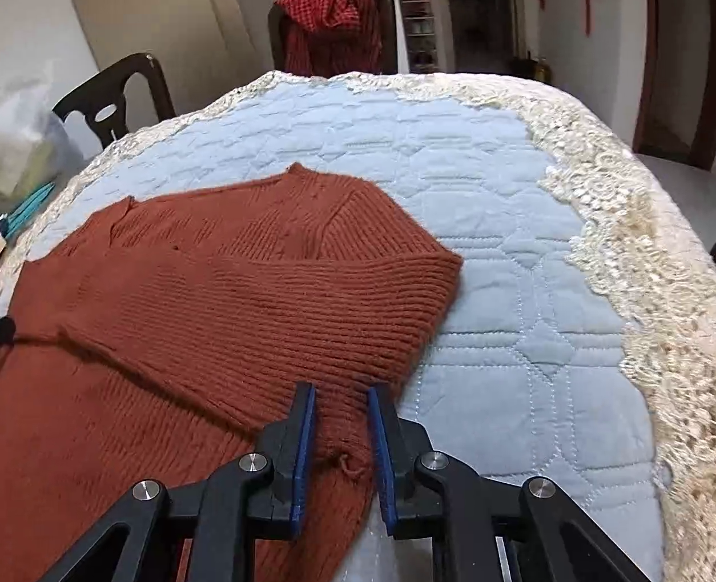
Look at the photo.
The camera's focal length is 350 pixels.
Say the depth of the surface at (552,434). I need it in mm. Estimated at 111 mm.
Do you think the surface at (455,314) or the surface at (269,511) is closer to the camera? The surface at (269,511) is in front.
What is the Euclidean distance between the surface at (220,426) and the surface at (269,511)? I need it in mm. Best guess: 72 mm.
